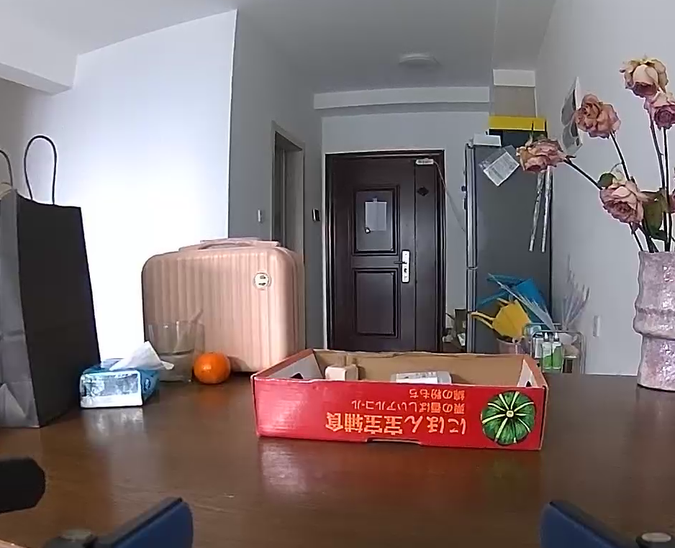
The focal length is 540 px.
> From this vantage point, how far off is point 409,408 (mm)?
about 546 millimetres
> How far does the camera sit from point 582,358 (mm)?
about 2278 millimetres
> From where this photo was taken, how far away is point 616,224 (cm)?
about 182.8 centimetres
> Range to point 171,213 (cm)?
about 330.5 centimetres
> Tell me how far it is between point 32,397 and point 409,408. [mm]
about 495 millimetres
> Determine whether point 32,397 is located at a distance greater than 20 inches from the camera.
yes
